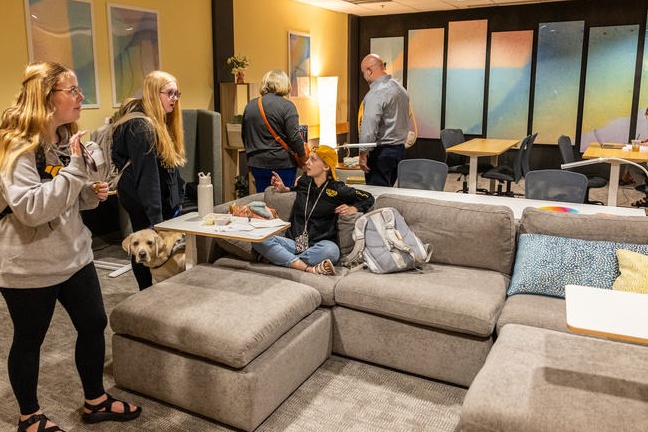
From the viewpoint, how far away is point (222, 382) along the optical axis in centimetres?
252

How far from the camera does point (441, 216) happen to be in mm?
3445

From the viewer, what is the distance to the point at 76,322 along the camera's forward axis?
93.5 inches

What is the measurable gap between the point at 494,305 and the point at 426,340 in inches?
14.4

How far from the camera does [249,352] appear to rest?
2.49 meters

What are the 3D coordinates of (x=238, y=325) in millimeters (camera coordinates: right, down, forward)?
(-368, 471, 2564)

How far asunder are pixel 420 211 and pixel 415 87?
21.9 feet

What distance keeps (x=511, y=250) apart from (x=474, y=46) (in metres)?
6.76

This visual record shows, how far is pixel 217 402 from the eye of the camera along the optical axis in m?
2.55

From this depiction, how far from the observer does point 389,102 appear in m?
5.22

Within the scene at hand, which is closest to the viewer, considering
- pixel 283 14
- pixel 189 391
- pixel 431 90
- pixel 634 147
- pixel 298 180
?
pixel 189 391

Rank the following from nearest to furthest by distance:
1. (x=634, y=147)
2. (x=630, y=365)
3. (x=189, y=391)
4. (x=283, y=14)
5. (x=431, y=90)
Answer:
(x=630, y=365) → (x=189, y=391) → (x=634, y=147) → (x=283, y=14) → (x=431, y=90)

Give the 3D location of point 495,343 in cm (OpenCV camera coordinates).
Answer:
(71, 53, 252)

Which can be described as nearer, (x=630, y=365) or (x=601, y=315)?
(x=601, y=315)

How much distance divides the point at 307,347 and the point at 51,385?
1.29 metres

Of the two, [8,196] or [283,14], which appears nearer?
[8,196]

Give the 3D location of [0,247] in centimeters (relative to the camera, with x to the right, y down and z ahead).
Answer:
(-115, 11, 210)

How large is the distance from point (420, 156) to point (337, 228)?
265 inches

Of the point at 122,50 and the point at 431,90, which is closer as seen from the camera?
the point at 122,50

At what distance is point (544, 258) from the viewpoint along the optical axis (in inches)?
119

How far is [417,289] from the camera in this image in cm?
299

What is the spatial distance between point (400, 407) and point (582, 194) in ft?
7.37

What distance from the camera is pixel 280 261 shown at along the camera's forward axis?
341 centimetres
